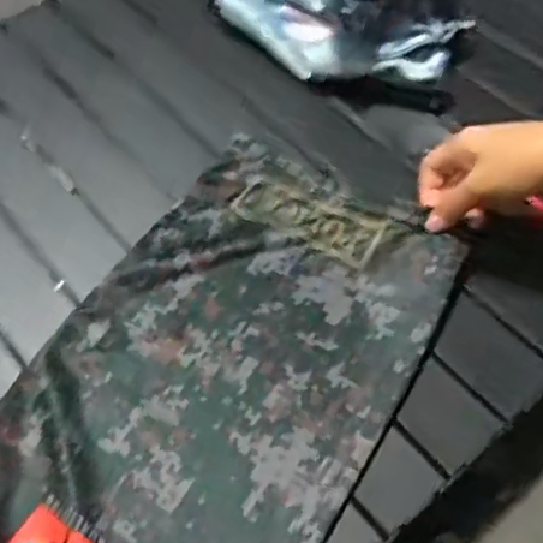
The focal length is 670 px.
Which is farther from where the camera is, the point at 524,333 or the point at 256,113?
the point at 256,113

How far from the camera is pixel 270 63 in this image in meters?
0.64

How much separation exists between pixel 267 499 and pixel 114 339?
0.16m

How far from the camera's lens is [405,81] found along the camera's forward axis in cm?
60.0

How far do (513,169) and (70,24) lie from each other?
456 millimetres

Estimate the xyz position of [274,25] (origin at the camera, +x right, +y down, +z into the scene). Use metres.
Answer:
(0.002, -0.228, 0.626)

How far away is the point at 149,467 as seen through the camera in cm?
43.7

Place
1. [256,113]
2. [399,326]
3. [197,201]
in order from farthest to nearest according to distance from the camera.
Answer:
[256,113]
[197,201]
[399,326]

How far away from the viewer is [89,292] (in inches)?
19.57

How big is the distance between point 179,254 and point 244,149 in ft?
0.38

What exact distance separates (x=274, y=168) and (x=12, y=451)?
29.8 cm

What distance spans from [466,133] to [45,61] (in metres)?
0.40

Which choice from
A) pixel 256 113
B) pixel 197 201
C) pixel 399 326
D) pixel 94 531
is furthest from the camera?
pixel 256 113

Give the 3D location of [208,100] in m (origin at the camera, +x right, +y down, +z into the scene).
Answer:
(-0.059, -0.157, 0.615)

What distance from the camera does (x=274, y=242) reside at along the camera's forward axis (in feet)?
1.73

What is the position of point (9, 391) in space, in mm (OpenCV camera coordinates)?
(-186, 85, 458)

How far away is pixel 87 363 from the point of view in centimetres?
47.1

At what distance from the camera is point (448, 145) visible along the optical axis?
501 mm

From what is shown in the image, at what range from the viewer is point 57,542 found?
1.340 feet

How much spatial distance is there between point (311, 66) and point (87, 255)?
273 mm

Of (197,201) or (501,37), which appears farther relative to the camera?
(501,37)

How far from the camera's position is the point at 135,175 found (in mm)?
564

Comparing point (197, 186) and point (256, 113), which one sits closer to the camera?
point (197, 186)
